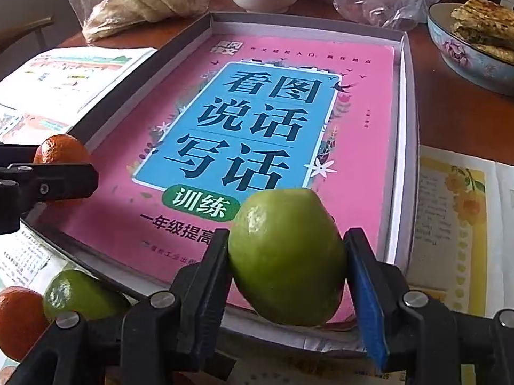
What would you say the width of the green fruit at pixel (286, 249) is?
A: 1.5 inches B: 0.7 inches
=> A: 1.5 inches
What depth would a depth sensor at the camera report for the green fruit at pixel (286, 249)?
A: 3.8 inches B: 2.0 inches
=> A: 3.8 inches
